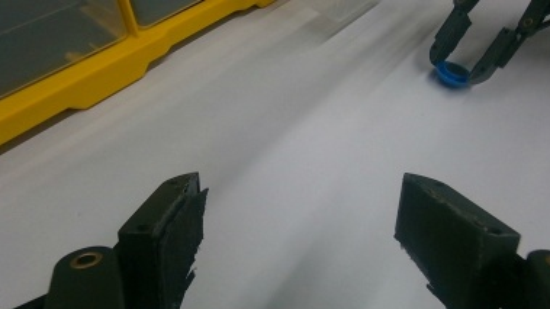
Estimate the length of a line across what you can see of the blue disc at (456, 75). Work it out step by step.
Real size ≈ 2.4 cm
Endpoints: (437, 72), (467, 78)
Apparent size = √((467 − 437)² + (78 − 72)²) = 31 px
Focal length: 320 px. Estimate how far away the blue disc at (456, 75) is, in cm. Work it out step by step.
Distance from the camera = focal length × real size / apparent size = 320 × 2.4 / 31 = 24.8 cm
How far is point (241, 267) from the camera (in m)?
0.16
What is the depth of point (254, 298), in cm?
15.6
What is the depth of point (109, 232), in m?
0.17
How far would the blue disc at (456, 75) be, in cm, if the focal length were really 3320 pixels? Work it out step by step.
Distance from the camera = focal length × real size / apparent size = 3320 × 2.4 / 31 = 257.0 cm
